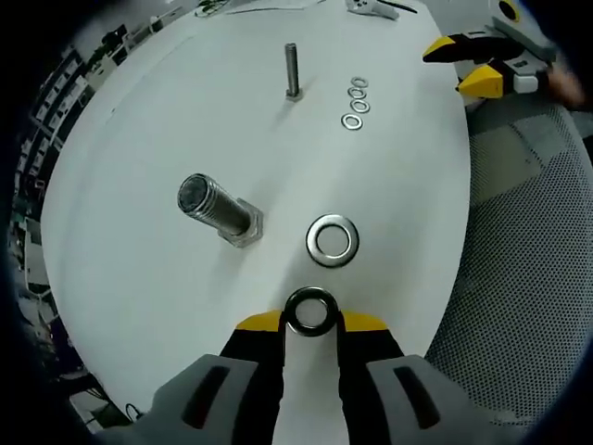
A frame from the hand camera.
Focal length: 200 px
After rotating the photo 90 degrees counterclockwise, is the washer at 326,260 higher or lower than the short silver metal cylinder at 202,199?
Higher
If the short silver metal cylinder at 202,199 started tipping sideways toward the washer at 326,260, which side of the short silver metal cylinder at 202,199, right or left as the camera sees it, would need a brace?
Right
